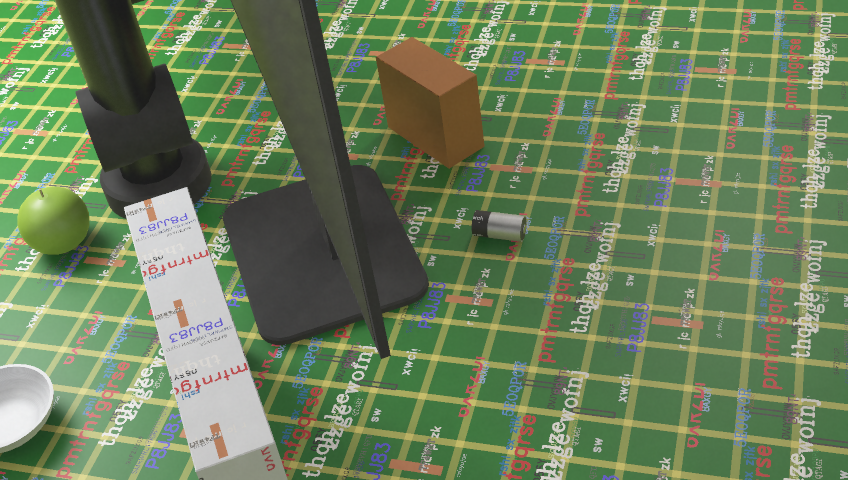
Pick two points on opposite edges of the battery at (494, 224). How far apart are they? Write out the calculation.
Physical size ≈ 5.4 cm
Edges: (472, 222), (525, 229)
Size in the image = √((525 - 472)² + (229 - 222)²) = 53 px
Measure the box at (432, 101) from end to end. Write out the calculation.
Physical size ≈ 13.7 cm
Edges: (377, 63), (482, 135)
Size in the image = √((482 - 377)² + (135 - 63)²) = 127 px
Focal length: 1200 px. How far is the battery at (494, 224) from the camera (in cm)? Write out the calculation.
Depth = focal length · physical size / size in the image = 1200 · 5.4 / 53 = 122.3 cm
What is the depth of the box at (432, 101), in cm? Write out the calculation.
Depth = focal length · physical size / size in the image = 1200 · 13.7 / 127 = 129.4 cm
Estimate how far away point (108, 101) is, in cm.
120.3
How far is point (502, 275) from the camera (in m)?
1.162
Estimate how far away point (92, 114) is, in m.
1.209
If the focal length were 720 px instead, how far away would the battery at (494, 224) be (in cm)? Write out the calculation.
Depth = focal length · physical size / size in the image = 720 · 5.4 / 53 = 73.4 cm
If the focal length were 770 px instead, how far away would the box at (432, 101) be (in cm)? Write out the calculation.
Depth = focal length · physical size / size in the image = 770 · 13.7 / 127 = 83.1 cm
